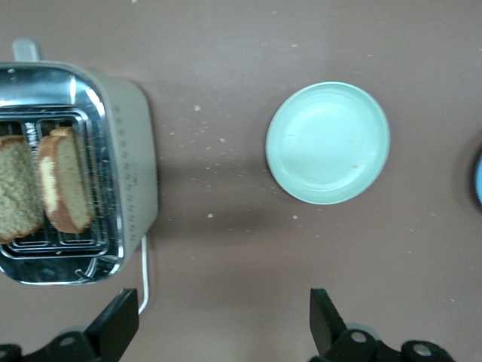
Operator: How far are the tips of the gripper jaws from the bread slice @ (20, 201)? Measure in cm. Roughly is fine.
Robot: roughly 28 cm
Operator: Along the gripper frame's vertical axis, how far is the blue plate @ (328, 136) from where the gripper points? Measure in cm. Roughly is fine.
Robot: up: 11 cm
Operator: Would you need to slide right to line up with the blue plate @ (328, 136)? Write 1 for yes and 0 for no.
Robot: 1
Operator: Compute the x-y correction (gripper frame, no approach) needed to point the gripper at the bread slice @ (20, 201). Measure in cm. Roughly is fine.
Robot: left: 23 cm, up: 3 cm
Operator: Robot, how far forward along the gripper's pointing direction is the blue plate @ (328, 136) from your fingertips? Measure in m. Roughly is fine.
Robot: roughly 0.33 m
